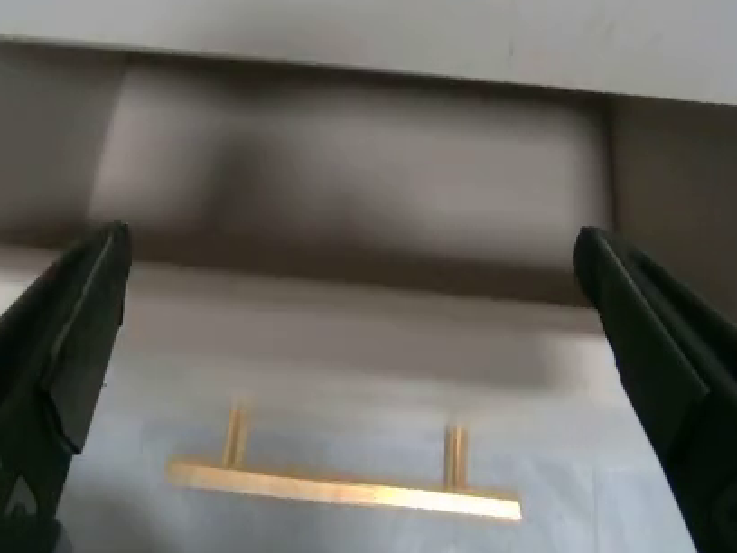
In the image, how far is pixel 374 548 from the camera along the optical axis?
0.644 m

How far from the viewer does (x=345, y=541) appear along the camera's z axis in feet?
2.122

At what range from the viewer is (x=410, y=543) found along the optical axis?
639mm

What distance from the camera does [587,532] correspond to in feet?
1.985

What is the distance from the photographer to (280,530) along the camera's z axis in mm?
637

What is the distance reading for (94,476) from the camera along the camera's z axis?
61.4 centimetres

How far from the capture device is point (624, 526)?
0.608 m
